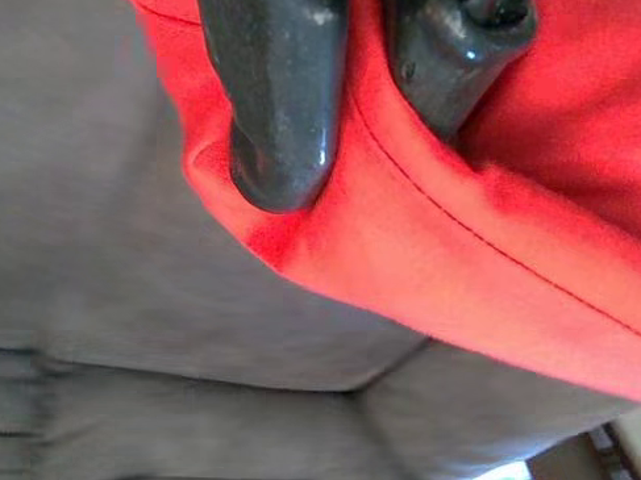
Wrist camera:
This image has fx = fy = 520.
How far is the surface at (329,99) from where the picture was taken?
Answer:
5.9 cm.
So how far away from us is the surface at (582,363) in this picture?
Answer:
7.8 cm.
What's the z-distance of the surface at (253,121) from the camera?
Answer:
6.2 cm.
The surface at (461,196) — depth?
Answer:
6.6 cm.
